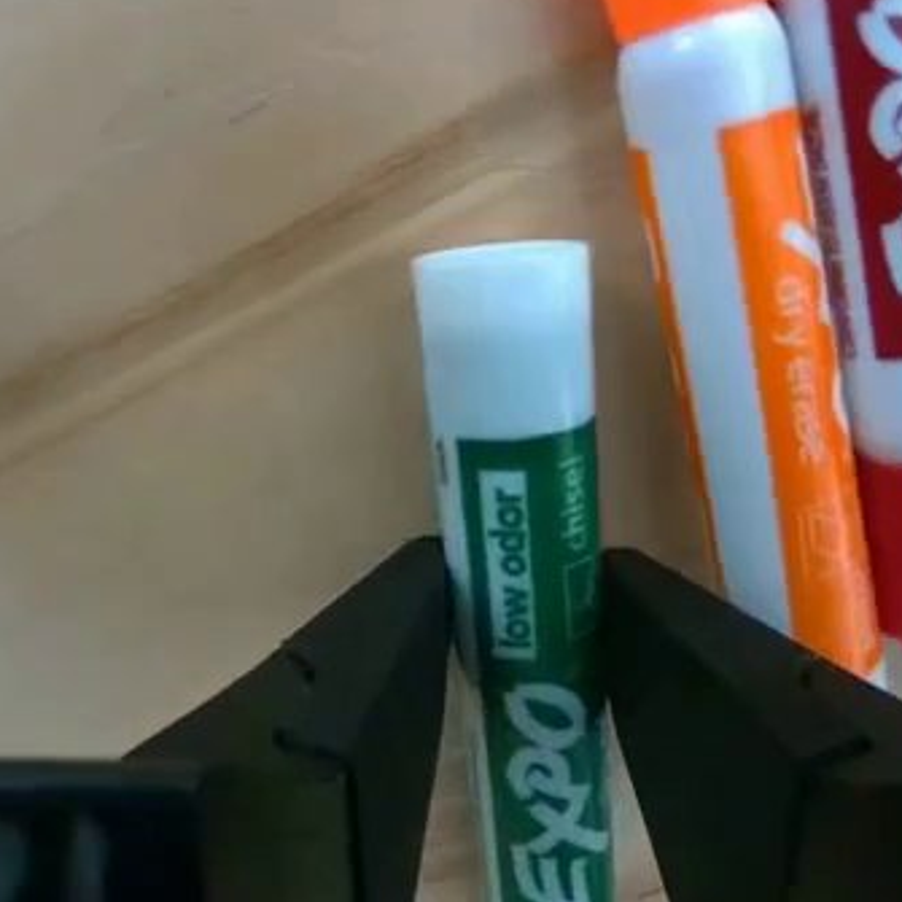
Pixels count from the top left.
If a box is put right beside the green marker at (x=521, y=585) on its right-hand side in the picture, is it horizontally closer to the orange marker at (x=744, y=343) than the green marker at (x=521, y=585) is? yes
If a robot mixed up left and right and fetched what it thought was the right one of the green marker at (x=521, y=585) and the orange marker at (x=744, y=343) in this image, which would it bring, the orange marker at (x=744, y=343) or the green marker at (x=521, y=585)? the green marker
